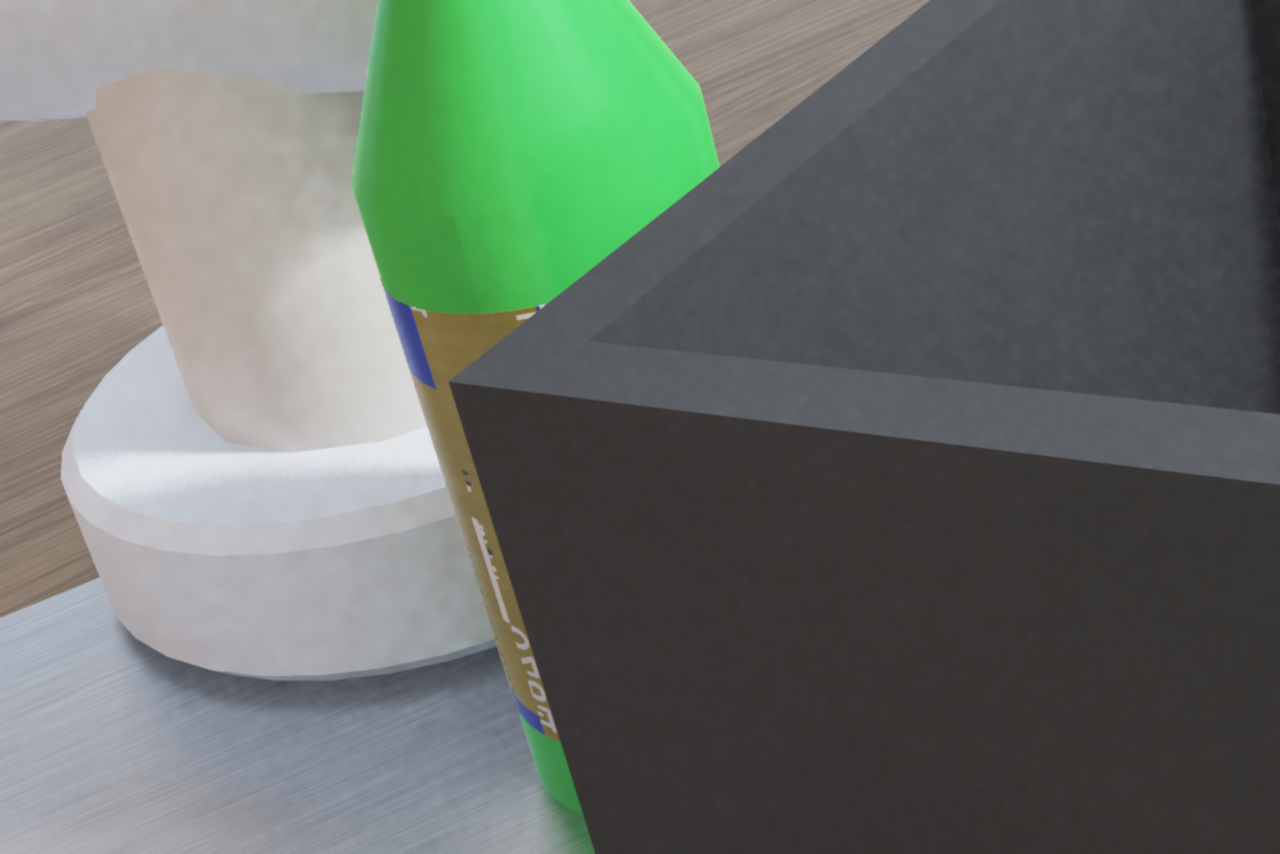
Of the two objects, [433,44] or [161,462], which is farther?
[161,462]

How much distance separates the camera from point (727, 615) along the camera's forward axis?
0.886 feet

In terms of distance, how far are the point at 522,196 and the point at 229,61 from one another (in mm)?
101

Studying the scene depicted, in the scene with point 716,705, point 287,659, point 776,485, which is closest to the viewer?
point 776,485

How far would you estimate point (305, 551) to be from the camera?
1.449 ft

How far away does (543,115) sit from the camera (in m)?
0.346

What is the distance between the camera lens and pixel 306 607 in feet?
1.469

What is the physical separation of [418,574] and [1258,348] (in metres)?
0.154

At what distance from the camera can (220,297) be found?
456 millimetres

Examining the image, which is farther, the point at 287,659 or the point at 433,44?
the point at 287,659

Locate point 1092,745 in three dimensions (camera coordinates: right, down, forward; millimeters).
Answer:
(46, 32, 248)

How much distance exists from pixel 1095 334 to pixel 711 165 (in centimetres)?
6.5

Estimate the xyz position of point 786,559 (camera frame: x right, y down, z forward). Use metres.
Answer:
(0.016, 0.014, 0.260)

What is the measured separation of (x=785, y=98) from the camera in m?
0.674

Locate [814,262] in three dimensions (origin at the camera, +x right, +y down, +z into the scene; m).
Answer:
(0.022, -0.021, 0.313)

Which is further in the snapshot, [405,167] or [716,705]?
[405,167]

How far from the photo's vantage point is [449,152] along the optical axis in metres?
0.348

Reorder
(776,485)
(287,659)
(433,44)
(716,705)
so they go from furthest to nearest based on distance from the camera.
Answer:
(287,659), (433,44), (716,705), (776,485)

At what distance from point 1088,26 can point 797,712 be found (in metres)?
0.139

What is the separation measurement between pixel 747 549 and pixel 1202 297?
0.168m

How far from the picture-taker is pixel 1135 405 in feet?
0.773

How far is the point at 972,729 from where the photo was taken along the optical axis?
257 mm

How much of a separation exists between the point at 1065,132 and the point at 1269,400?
0.305ft
